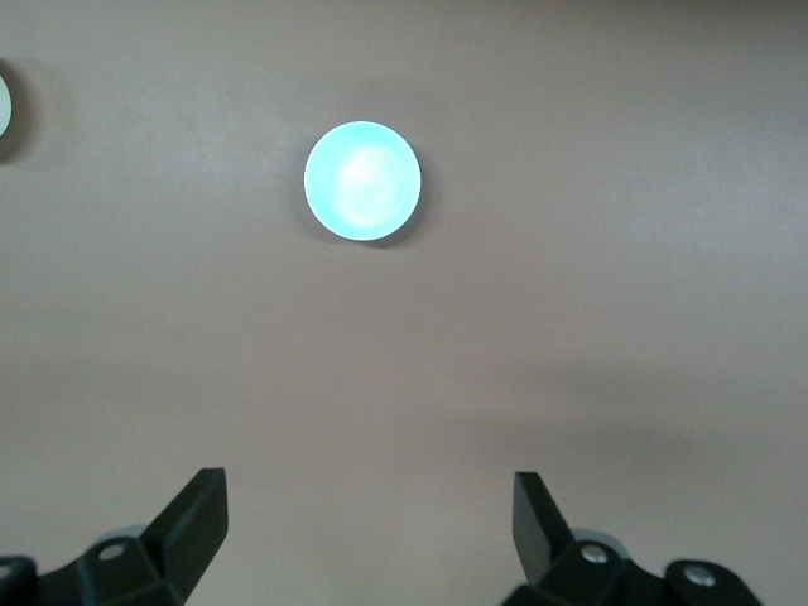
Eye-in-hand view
The gripper is lined up with the blue bowl at (362, 173) once it moves 0.03 metres left and 0.16 metres up.
The along-axis distance from the fingertips to the blue bowl at (362, 173) works out to 0.39 metres.
